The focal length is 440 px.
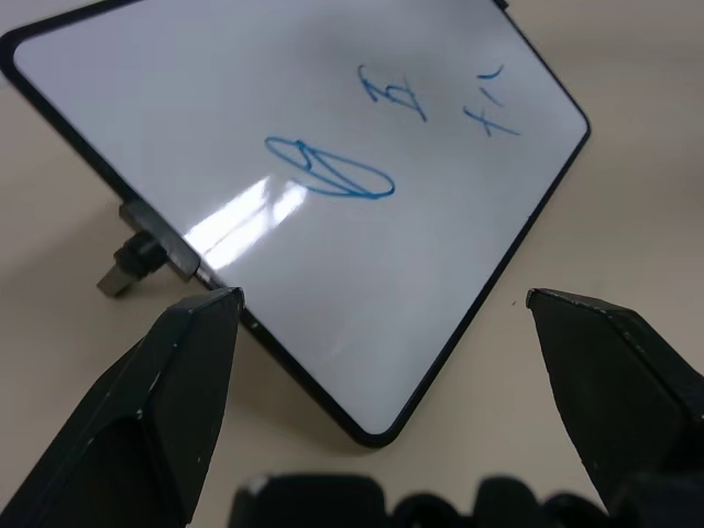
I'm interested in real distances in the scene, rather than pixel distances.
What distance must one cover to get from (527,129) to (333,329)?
0.182 meters

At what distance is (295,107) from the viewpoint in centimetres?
19.0

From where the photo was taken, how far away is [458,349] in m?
0.210

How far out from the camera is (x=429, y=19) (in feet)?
0.787

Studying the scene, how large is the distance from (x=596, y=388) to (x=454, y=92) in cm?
20.0

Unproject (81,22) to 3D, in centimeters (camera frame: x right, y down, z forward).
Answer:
(-9.5, -8.6, 15.1)

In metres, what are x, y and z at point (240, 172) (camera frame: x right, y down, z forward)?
(-0.043, -0.036, 0.167)

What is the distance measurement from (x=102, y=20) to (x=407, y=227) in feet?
0.470

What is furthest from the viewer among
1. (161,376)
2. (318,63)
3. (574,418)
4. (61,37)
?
(318,63)

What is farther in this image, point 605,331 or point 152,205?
point 152,205

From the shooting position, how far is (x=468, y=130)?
236 millimetres

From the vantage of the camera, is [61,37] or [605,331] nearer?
[605,331]

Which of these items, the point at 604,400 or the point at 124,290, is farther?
the point at 124,290

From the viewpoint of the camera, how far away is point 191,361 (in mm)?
71

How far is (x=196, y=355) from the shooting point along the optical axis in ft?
0.239

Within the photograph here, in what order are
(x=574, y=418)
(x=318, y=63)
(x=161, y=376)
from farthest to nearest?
(x=318, y=63), (x=574, y=418), (x=161, y=376)

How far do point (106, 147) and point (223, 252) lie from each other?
0.172 ft

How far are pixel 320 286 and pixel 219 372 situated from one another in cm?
8.6

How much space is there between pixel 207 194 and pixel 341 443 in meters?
0.117

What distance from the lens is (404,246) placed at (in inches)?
7.73

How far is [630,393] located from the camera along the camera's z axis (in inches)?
2.66

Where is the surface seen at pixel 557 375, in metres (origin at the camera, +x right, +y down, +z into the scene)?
(0.043, 0.023, 0.090)

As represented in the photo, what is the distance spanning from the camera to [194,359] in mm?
72
